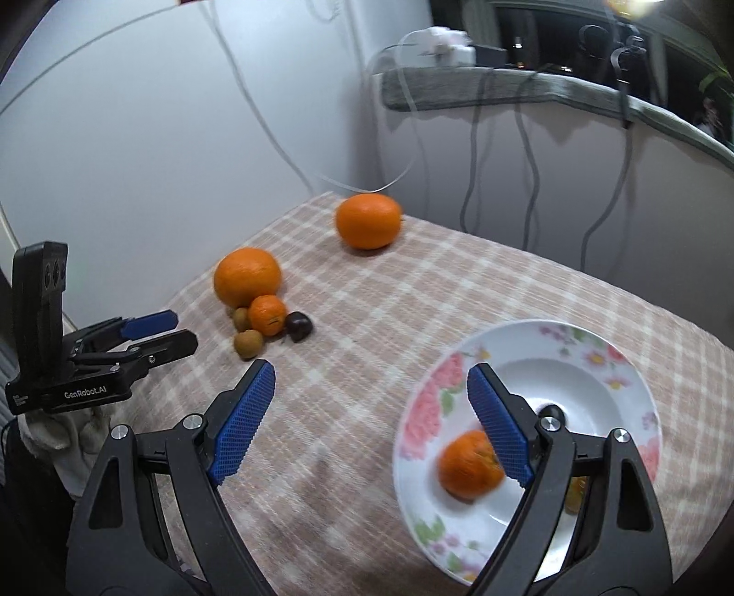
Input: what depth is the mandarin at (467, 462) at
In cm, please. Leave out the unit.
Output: 11.4
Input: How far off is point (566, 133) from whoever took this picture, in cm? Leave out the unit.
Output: 28.4
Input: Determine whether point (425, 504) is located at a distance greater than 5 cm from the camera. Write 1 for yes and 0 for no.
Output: 1
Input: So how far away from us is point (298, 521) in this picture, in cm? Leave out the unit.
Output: 13.0
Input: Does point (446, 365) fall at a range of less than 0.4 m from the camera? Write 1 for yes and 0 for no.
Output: 1
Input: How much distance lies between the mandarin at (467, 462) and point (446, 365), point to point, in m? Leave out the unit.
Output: 0.066
